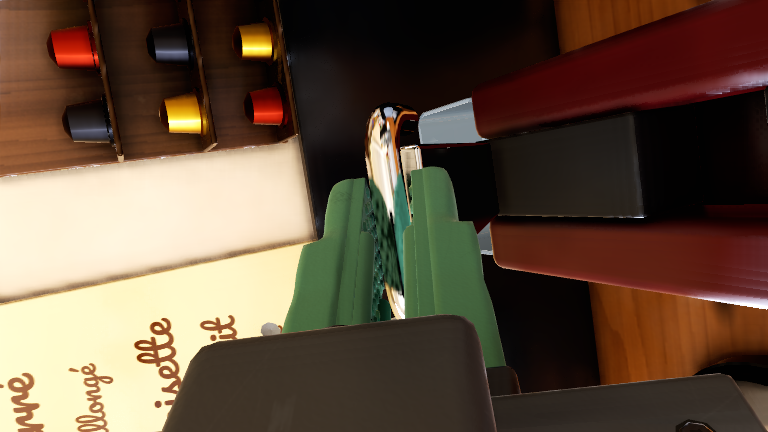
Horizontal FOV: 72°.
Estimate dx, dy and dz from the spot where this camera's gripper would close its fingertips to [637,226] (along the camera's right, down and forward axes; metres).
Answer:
(0.112, 0.006, 0.086)

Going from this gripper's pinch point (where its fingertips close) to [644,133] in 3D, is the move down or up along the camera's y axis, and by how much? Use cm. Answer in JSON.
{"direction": "up", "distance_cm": 3.6}

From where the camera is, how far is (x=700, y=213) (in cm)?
23.0

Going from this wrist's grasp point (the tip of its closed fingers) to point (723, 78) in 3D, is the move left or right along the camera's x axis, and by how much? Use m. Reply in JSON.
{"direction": "right", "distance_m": 0.123}

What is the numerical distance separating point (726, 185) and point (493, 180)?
0.116m

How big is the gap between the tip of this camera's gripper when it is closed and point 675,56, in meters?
0.140

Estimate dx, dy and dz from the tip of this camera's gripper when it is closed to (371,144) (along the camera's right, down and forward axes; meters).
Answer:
(-0.007, -0.019, -0.011)

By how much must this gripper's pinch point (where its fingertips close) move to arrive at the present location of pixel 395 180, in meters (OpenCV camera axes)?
(0.000, -0.009, -0.011)

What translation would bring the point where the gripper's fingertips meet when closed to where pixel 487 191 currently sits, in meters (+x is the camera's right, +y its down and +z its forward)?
(0.053, -0.013, 0.132)

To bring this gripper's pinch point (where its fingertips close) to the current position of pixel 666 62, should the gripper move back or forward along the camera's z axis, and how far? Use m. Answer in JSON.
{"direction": "forward", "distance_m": 0.059}

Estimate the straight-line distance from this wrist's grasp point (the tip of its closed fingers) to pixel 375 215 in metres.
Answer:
0.010

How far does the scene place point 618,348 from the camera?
570 millimetres

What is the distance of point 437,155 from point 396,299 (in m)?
0.065

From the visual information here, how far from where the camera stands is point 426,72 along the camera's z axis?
0.499 m

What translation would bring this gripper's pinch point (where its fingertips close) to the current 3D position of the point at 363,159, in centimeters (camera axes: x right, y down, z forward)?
(-2.2, -4.9, 31.4)

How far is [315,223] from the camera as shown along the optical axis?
0.455 meters

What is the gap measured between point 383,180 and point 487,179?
159 millimetres

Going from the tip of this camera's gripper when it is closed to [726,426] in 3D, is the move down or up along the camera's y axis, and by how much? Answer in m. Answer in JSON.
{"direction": "down", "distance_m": 0.025}

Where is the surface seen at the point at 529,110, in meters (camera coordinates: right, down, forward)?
(0.080, -0.058, 0.292)

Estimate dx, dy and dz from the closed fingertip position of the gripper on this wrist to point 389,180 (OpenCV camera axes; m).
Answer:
(-0.002, -0.009, -0.012)
